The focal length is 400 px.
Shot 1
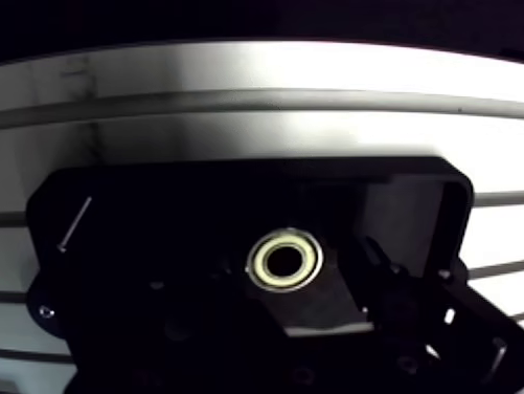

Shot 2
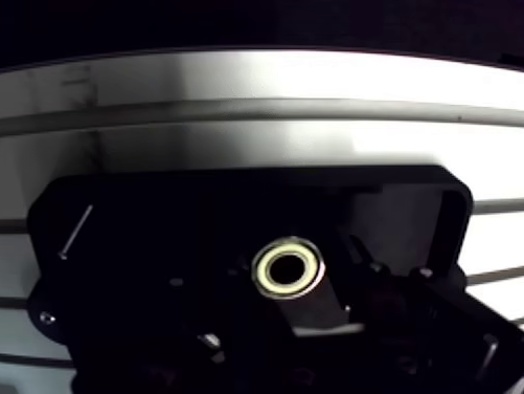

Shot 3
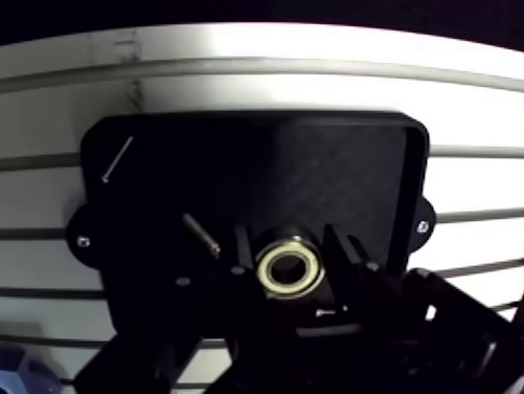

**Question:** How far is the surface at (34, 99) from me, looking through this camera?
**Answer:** ~200 mm.

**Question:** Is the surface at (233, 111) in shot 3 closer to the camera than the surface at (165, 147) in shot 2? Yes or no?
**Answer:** No.

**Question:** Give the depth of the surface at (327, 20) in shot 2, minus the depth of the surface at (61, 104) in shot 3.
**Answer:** -56 mm.

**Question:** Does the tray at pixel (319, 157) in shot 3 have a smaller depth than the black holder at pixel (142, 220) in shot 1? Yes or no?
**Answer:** No.

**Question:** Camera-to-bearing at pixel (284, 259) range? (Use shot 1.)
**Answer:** ~178 mm.

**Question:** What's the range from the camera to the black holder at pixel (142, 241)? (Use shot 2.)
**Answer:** ~172 mm.

